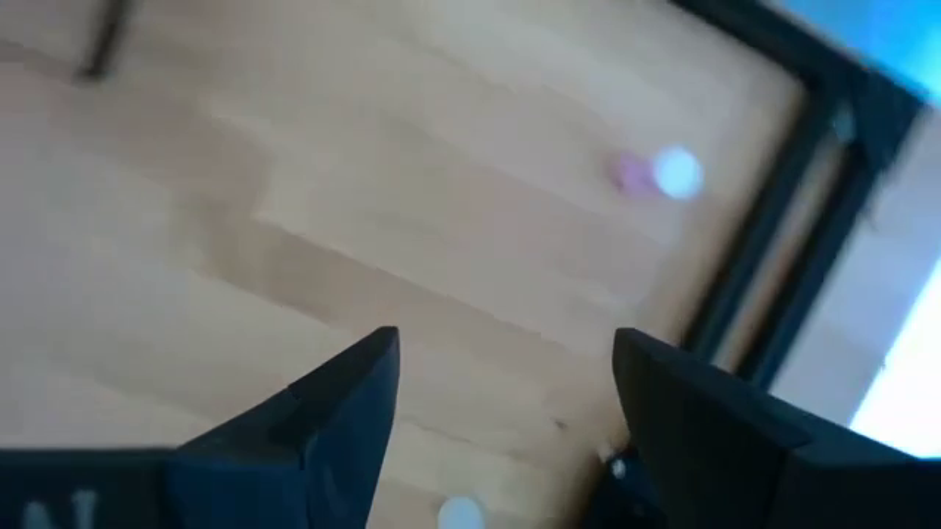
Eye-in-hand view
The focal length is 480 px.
Question: what sideways move puts the gripper in line with the white cap seen at (x=678, y=171)? A rough figure will do.
Answer: 14cm to the right, more or less.

Question: would 15cm of forward travel leave the gripper short of the white cap seen at (x=678, y=171)
Reply YES or NO.
Answer: YES

